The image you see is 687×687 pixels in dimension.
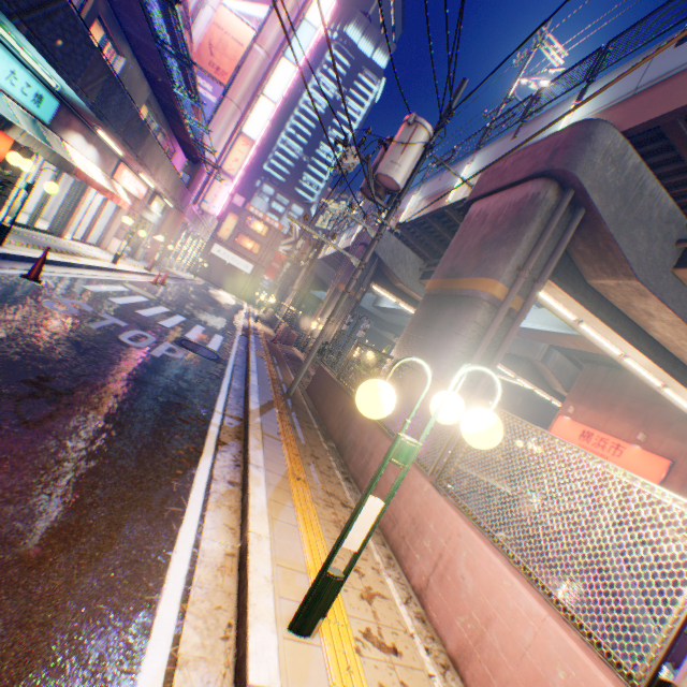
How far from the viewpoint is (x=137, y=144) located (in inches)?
499

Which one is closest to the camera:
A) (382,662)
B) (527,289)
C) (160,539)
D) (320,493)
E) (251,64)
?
(382,662)

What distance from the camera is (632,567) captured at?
14.9 m

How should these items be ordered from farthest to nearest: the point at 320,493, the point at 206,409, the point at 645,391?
the point at 645,391, the point at 206,409, the point at 320,493

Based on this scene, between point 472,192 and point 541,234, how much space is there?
150 inches

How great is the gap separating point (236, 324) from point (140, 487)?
17390 mm

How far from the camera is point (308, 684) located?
2.25m

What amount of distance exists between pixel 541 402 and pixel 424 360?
54382 mm

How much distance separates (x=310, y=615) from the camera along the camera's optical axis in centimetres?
255

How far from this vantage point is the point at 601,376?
22.6 m

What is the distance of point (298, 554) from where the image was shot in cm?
343

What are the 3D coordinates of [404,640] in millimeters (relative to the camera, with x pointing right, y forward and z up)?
(544, 3080, -2661)

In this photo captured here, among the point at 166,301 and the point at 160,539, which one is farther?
the point at 166,301

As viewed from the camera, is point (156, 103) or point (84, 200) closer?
point (84, 200)

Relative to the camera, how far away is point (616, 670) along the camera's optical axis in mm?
2150

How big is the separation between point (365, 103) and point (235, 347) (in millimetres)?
86469

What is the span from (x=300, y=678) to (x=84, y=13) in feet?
49.6

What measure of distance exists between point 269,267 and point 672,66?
49.6 metres

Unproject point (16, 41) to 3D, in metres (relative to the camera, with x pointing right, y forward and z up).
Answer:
(-6.80, 7.14, 6.28)

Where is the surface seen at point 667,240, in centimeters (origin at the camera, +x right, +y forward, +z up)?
(819, 870, 260)

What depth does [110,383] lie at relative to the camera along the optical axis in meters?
5.16

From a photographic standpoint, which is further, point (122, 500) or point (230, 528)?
point (230, 528)

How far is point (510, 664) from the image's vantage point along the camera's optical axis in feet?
8.80
